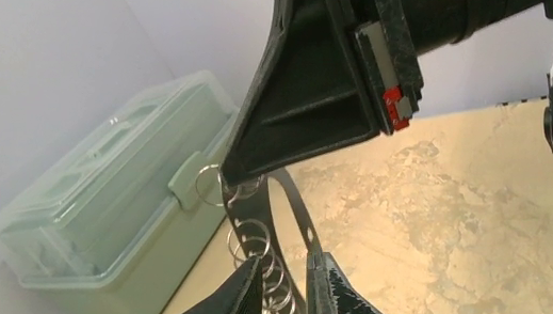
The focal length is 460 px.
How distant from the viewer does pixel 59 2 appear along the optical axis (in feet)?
2.780

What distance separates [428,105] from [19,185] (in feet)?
2.301

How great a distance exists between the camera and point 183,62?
3.327ft

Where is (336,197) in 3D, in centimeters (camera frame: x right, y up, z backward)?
(9.6, -6.4, -72.0)

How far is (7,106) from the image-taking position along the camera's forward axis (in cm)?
75.1

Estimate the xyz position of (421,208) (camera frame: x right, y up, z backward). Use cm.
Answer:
(19.8, -7.1, -60.7)

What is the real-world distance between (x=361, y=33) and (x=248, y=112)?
63mm

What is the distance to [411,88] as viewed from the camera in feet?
0.652

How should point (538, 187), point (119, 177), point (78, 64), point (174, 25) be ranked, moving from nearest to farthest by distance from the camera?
point (538, 187) < point (119, 177) < point (78, 64) < point (174, 25)

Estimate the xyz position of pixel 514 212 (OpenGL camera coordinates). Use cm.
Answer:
(28.8, -6.6, -52.8)

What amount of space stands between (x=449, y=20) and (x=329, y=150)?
80mm

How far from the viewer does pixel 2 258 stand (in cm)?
70.7

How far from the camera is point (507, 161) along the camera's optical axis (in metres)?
0.606

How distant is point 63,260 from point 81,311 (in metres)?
0.143

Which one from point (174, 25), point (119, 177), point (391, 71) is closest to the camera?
point (391, 71)

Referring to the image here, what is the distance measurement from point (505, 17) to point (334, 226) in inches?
18.76

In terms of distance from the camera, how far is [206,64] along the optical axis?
0.990 metres

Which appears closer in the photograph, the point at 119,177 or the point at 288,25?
the point at 288,25

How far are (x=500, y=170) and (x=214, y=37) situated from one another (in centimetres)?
60.1

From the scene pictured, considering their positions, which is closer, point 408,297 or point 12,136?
point 408,297

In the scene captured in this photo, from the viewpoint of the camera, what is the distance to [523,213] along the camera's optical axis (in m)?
0.519

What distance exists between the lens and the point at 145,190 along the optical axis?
68.7 centimetres
